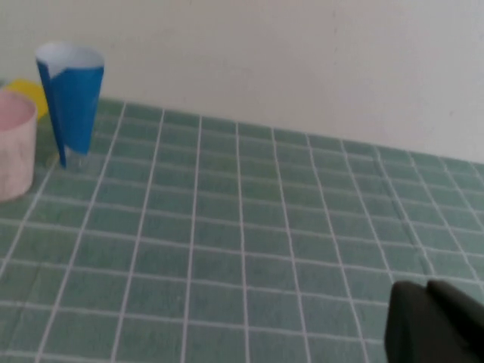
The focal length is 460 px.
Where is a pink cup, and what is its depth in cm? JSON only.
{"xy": [15, 151], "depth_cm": 38.5}
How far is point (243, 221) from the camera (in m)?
0.470
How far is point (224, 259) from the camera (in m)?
0.424
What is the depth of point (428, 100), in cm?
62.1
